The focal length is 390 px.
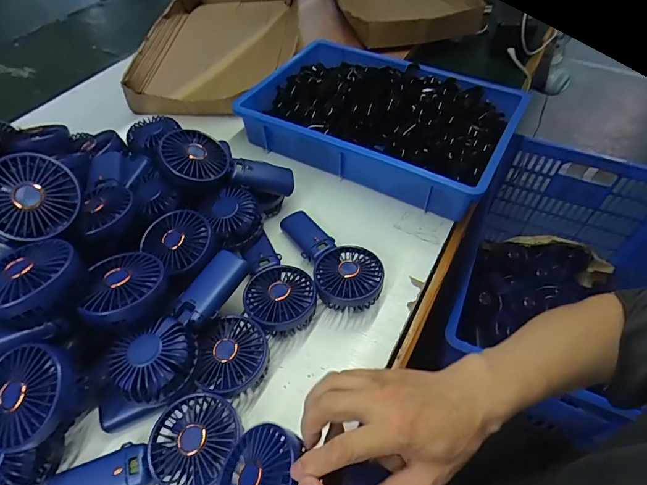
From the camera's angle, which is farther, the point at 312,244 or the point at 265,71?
the point at 265,71

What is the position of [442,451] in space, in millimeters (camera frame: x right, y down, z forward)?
(87, 152, 284)

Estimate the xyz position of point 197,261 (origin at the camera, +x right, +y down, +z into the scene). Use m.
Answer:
(-0.144, 0.021, 0.447)

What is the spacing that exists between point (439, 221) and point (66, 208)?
482mm

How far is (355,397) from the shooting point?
30.4 centimetres

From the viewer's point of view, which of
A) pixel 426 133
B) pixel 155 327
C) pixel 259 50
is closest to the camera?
pixel 155 327

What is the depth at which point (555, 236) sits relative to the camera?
3.937 feet

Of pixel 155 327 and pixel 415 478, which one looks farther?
pixel 155 327

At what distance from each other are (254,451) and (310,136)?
44.9 centimetres

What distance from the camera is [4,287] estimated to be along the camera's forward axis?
33.7 cm

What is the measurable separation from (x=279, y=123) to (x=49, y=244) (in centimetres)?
37.4

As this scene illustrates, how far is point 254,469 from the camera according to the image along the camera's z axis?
31.9 centimetres

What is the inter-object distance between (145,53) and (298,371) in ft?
2.878

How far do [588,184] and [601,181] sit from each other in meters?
0.031

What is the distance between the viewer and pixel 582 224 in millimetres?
1151

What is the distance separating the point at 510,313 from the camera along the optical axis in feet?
2.913

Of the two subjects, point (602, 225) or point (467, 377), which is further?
point (602, 225)

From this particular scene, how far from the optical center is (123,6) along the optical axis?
1297 mm

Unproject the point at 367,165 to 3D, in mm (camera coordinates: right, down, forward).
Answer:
(68, -119, 601)

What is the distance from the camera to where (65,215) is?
400 millimetres

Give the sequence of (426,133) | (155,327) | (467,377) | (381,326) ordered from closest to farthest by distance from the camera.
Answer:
(467,377) < (155,327) < (381,326) < (426,133)

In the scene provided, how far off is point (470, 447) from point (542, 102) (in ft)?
4.027

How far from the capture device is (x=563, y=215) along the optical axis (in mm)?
1147
